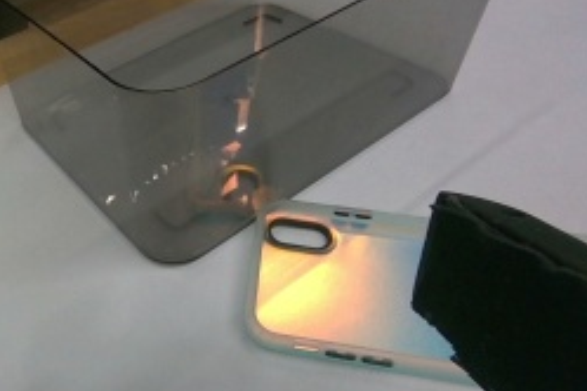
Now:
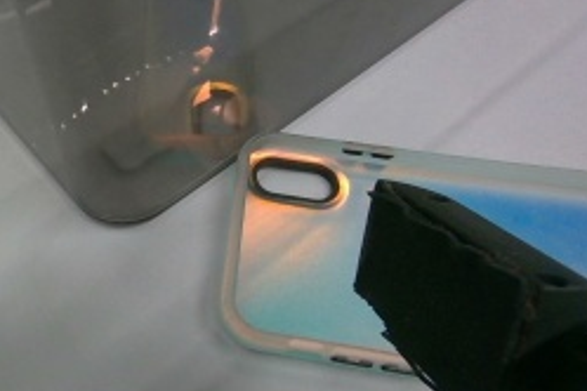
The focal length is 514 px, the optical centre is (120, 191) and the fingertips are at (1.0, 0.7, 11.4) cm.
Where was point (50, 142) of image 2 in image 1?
[121, 206]
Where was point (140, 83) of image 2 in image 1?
[188, 165]
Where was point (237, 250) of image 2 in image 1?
[256, 281]
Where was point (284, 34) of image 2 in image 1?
[288, 130]
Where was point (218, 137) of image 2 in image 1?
[242, 203]
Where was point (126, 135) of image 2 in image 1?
[177, 201]
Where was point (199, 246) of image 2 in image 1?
[229, 278]
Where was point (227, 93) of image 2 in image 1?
[249, 172]
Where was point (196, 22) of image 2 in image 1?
[228, 122]
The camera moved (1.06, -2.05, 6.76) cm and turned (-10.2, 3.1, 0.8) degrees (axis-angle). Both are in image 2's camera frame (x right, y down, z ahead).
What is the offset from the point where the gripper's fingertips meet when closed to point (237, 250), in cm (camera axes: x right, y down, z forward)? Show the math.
In image 1: (256, 281)
Lens distortion: small
Without the rotation = (256, 281) rotated by (10.2, -3.1, -0.8) degrees = (225, 186)
Disparity in y = 186 - 250 = -64 px
Pixels from centre = 186 - 191 = -5 px
Depth = (focal length * move down - pixels from centre * move ahead) / disparity = (514 * (-2.05) - (-5) * 6.76) / (-64) = (-1053.7 - (-33.8)) / (-64) = -1019.9 / (-64) = 15.9 cm
Right of the camera = (x - centre x) * depth / focal length = (237 - 120) * 15.9 / 514 = 3.6 cm
Down from the camera = (y - centre y) * depth / focal length = (250 - 191) * 15.9 / 514 = 1.8 cm
From the fingertips = (right, down, depth) - fingertips = (3.6, 1.8, 15.9) - (1.0, 0.7, 11.4) = (2.6, 1.1, 4.5) cm
Would closing now pinch that exact spot? no
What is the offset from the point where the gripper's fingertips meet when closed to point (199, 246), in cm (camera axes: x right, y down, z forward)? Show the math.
In image 1: (229, 278)
Lens distortion: small
Without the rotation = (229, 278) rotated by (10.2, -3.1, -0.8) degrees = (199, 184)
Disparity in y = 184 - 246 = -62 px
Pixels from centre = 184 - 191 = -7 px
Depth = (focal length * move down - pixels from centre * move ahead) / disparity = (514 * (-2.05) - (-7) * 6.76) / (-62) = (-1053.7 - (-47.32)) / (-62) = -1006.38 / (-62) = 16.2 cm
Right of the camera = (x - centre x) * depth / focal length = (199 - 120) * 16.2 / 514 = 2.5 cm
Down from the camera = (y - centre y) * depth / focal length = (246 - 191) * 16.2 / 514 = 1.7 cm
From the fingertips = (right, down, depth) - fingertips = (2.5, 1.7, 16.2) - (1.0, 0.7, 11.4) = (1.5, 1.0, 4.8) cm
Would closing now pinch that exact spot? no
